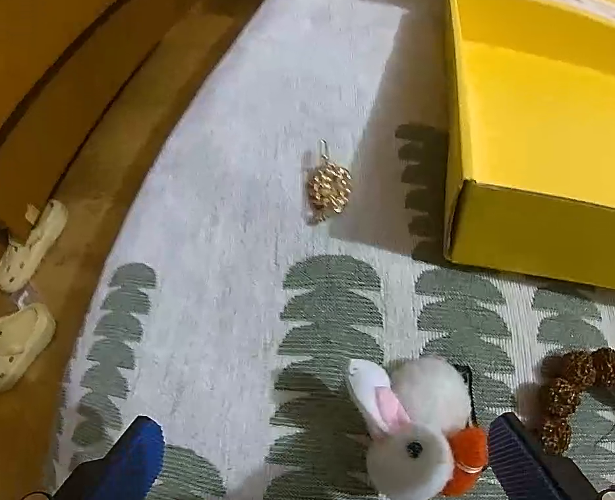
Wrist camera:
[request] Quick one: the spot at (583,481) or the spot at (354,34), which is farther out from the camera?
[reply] Comparing the spot at (354,34) with the spot at (583,481), the object at greater depth is the spot at (354,34).
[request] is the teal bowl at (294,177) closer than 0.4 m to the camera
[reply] The camera can't see the teal bowl from here.
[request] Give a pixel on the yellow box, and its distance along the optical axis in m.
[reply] (580,138), 0.225 m
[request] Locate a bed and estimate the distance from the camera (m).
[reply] (250,138), 0.254 m
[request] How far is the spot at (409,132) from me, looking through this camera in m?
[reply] The spot at (409,132) sits 0.234 m from the camera.
